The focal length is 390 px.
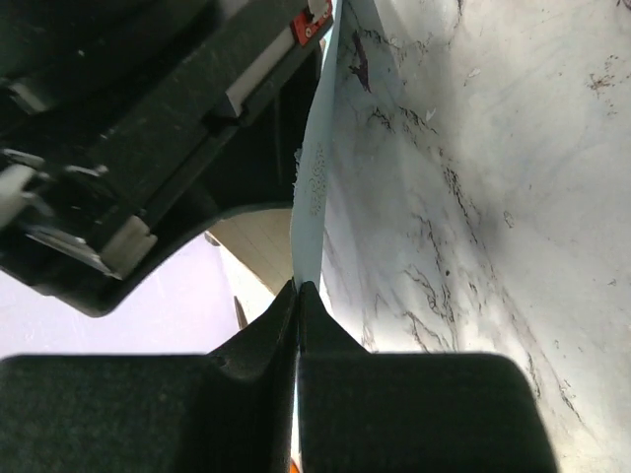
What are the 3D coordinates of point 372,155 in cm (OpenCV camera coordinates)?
(2.7, -4.3, 19.5)

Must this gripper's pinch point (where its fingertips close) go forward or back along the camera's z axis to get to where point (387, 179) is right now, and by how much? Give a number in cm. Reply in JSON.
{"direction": "forward", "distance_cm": 3.9}

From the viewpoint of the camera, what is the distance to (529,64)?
113 mm

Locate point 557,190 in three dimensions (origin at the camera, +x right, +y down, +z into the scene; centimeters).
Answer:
(7.2, -1.5, 11.6)

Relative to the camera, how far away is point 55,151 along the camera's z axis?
6.1cm

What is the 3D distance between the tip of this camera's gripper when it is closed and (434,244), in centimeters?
6.4

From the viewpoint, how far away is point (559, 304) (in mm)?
125

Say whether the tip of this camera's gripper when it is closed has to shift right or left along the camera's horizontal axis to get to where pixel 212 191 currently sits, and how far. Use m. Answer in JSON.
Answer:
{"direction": "left", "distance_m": 0.025}

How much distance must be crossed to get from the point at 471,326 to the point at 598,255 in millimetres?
65

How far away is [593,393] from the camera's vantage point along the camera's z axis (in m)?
0.122

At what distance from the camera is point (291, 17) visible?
91 millimetres

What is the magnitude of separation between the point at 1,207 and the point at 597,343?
152 millimetres

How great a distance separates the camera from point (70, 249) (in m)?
0.066

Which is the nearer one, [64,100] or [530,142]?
[64,100]

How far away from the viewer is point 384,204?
0.197m

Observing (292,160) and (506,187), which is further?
(292,160)

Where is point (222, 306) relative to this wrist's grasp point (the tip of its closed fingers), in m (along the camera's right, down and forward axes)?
(-0.154, 0.091, 0.496)

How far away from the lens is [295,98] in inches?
5.47

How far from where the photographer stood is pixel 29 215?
0.204ft

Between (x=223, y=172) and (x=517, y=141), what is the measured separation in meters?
0.094

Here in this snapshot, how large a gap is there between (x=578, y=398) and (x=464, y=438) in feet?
0.424

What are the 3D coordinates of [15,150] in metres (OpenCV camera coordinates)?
(-0.051, -0.015, 0.064)

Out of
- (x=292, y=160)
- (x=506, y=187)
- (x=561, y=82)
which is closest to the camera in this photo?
(x=561, y=82)

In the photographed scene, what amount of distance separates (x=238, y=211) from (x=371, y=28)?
0.354 ft

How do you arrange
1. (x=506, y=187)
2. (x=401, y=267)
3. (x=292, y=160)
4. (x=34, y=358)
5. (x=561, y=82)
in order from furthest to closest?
(x=401, y=267), (x=292, y=160), (x=506, y=187), (x=561, y=82), (x=34, y=358)

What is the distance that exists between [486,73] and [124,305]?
59.6 centimetres

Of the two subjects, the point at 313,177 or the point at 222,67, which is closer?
the point at 222,67
